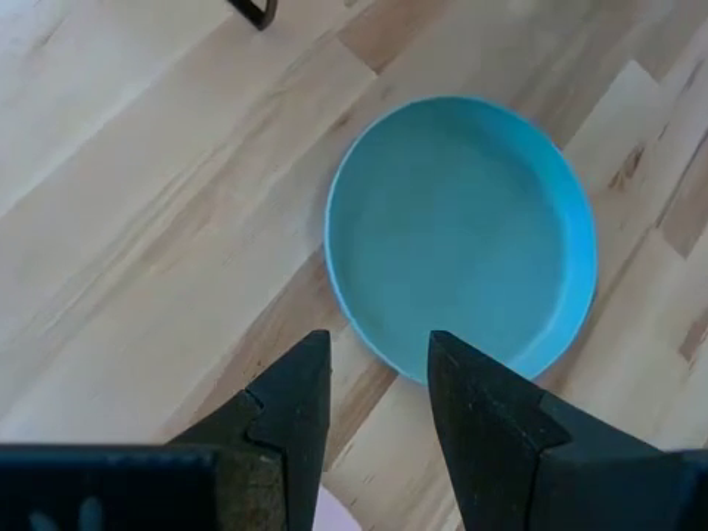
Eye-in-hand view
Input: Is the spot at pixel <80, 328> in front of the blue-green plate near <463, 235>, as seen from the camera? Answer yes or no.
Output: yes
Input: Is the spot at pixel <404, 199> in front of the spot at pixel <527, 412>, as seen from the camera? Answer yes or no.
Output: no
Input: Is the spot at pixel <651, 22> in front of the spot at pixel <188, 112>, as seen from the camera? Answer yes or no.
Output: no
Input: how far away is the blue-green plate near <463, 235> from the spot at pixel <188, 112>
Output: 18.9cm
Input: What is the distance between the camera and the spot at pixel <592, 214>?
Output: 35.6cm
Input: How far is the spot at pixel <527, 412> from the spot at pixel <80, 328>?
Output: 24.6cm
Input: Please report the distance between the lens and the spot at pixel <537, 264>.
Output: 33.3cm
